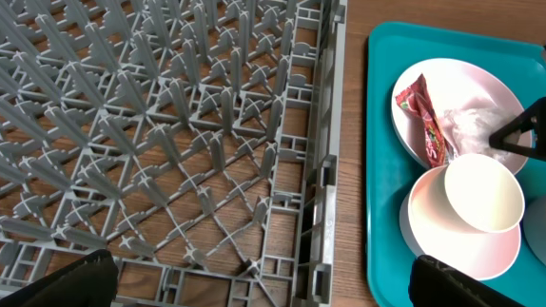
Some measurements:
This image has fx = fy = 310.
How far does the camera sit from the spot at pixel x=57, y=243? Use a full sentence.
The range from the camera to the spot at pixel x=57, y=243 is 12.0 in.
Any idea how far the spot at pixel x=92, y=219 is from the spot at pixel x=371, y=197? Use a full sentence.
The spot at pixel x=371, y=197 lies at a distance from the spot at pixel x=92, y=219 of about 12.3 in.
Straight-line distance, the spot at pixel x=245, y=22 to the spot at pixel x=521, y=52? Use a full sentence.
From the spot at pixel x=245, y=22 to the spot at pixel x=521, y=52 it is 17.1 in.
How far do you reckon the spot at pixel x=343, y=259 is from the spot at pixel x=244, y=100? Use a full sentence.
Measured point to point, the spot at pixel x=343, y=259 and the spot at pixel x=244, y=100 are 8.6 in apart.
